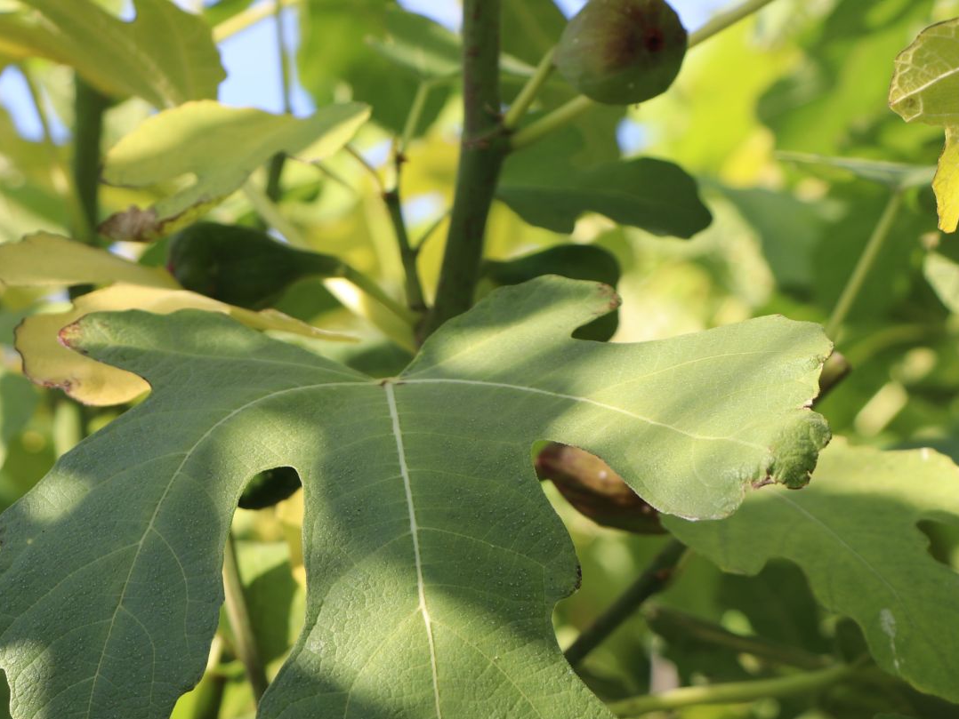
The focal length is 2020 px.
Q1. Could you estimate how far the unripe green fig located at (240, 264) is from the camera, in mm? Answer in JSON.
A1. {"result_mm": 574}

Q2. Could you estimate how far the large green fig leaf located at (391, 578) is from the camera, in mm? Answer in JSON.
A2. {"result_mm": 456}

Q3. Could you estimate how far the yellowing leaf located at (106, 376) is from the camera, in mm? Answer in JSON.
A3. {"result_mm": 535}

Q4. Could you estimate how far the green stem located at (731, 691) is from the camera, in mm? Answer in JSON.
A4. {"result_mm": 603}

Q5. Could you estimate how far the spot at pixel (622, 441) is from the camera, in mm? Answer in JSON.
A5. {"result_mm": 472}

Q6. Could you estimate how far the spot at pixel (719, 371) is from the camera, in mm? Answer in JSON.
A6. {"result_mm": 477}

